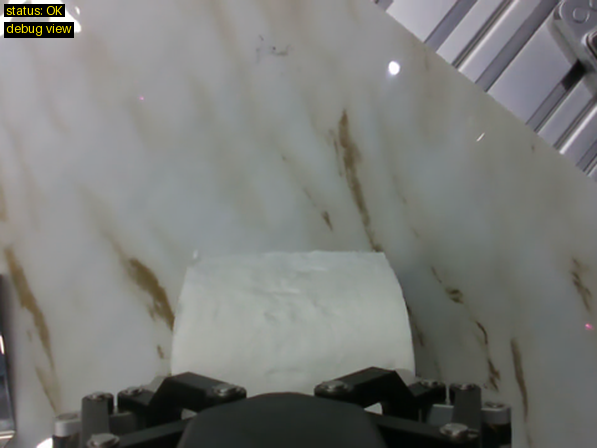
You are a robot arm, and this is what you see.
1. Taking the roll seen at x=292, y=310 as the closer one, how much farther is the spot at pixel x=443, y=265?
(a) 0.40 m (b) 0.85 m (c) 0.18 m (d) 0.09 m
(d)
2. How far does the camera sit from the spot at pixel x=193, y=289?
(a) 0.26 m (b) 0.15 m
(a)
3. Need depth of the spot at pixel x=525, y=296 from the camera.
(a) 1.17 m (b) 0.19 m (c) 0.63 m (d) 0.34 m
(d)
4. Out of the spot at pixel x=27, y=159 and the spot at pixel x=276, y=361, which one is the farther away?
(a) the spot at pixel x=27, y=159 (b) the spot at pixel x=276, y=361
(a)
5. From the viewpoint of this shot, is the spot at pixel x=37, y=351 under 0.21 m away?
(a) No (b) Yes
(a)
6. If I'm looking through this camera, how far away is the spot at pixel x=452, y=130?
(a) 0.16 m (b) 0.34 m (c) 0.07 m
(b)
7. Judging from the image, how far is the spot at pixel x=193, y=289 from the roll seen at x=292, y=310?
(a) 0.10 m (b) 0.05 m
(b)
